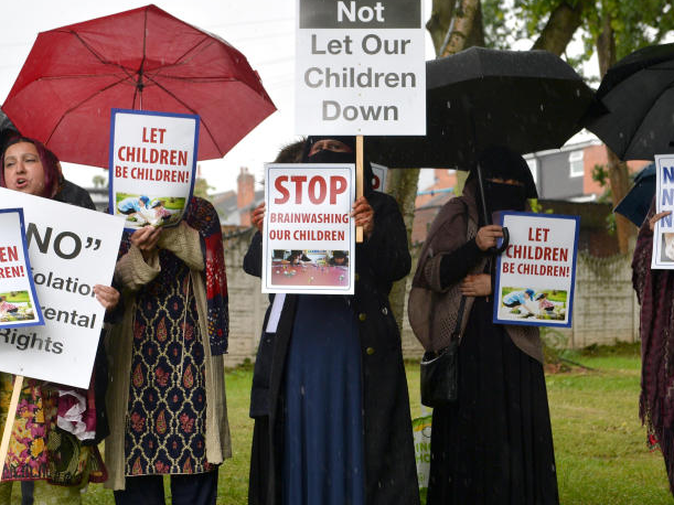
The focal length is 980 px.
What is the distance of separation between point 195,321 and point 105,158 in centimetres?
106

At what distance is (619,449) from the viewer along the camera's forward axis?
8.81m

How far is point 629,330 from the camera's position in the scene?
20.3 metres

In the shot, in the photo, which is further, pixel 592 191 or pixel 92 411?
pixel 592 191

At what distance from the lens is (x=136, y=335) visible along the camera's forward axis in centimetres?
485

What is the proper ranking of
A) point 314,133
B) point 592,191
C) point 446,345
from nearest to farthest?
point 314,133, point 446,345, point 592,191

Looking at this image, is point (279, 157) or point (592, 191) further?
point (592, 191)

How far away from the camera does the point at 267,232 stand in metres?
4.35

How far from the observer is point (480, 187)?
5373 mm

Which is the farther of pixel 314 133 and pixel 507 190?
pixel 507 190

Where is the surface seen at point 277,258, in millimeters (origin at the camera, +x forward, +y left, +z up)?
(4359, 264, -27)

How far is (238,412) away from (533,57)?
7.50 metres

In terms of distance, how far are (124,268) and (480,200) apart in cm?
197

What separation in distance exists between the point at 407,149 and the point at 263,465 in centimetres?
209

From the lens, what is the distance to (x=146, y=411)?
4.82 m

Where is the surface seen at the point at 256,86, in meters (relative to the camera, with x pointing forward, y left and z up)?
(5.19, 0.42, 0.88)

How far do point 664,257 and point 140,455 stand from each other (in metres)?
2.77

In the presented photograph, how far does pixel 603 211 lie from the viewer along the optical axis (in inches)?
1198

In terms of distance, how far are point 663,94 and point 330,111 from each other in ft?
7.57

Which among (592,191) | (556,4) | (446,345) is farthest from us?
(592,191)

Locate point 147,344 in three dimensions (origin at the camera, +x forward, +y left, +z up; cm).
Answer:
(484, 93, -45)

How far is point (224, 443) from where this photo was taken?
4.90 meters

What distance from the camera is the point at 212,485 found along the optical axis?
4.95 m
